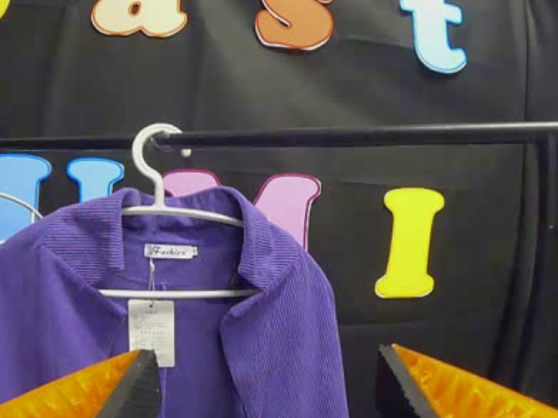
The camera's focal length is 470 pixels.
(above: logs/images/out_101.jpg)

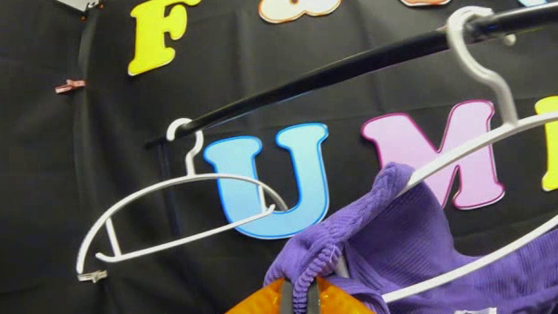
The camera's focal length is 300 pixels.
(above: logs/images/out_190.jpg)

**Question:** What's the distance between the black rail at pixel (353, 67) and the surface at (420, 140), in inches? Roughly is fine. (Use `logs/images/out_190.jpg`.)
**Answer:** It comes to 19 inches.

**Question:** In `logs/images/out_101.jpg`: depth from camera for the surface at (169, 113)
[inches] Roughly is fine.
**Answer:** I'd estimate 37 inches.

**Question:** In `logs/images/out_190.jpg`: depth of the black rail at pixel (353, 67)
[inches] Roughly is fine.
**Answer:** I'd estimate 8 inches.

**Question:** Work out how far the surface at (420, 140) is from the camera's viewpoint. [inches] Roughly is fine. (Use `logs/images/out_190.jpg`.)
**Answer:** About 24 inches.

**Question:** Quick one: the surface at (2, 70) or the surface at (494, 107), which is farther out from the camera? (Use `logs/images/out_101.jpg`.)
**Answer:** The surface at (494, 107), it's more distant.

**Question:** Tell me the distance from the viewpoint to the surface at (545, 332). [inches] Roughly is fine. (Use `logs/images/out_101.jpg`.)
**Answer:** The camera is 41 inches from the surface at (545, 332).

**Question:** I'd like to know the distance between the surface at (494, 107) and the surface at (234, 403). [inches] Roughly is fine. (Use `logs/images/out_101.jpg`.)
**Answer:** My estimate is 41 inches.

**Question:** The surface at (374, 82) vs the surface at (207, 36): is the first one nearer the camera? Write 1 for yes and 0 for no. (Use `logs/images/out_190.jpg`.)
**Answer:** 1

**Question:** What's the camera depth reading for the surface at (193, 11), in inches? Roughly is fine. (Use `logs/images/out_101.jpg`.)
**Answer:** That's 38 inches.

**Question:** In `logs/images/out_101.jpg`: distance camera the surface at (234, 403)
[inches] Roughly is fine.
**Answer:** Roughly 19 inches from the viewpoint.

